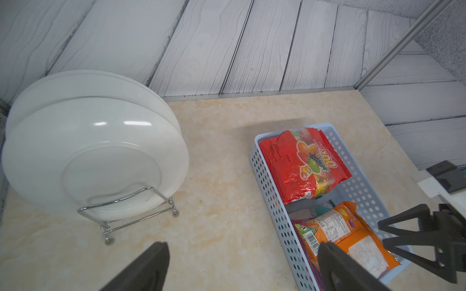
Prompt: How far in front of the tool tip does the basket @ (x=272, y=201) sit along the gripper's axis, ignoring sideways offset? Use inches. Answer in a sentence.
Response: For the fingertips to be even with the basket @ (x=272, y=201), the arm must advance 8.4 inches.

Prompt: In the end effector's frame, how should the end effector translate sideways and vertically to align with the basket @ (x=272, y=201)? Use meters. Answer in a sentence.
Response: The in-plane displacement from the gripper axis to the basket @ (x=272, y=201) amounts to 0.075 meters to the right and 0.162 meters down.

